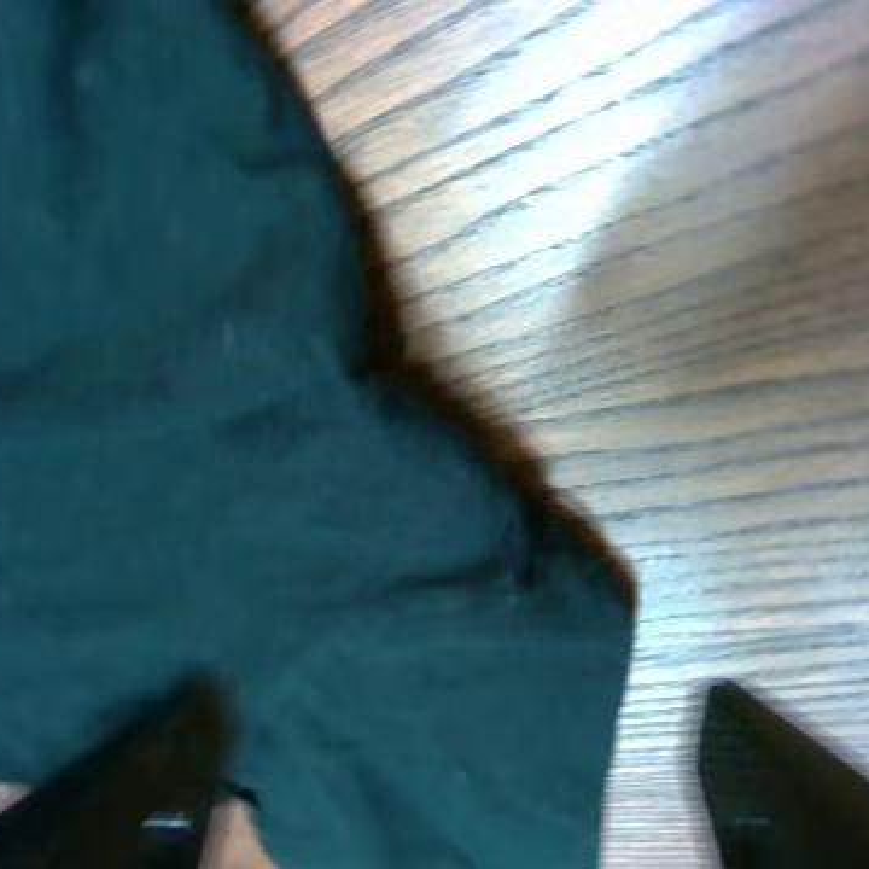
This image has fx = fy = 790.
1. Distance from the jaw tips to the black cloth at pixel column 76, row 486 along the approach axis (millimetres)? Digits only.
151
2. Sideways distance, fingertips to the black cloth at pixel column 76, row 486 (millimetres)?
left 126
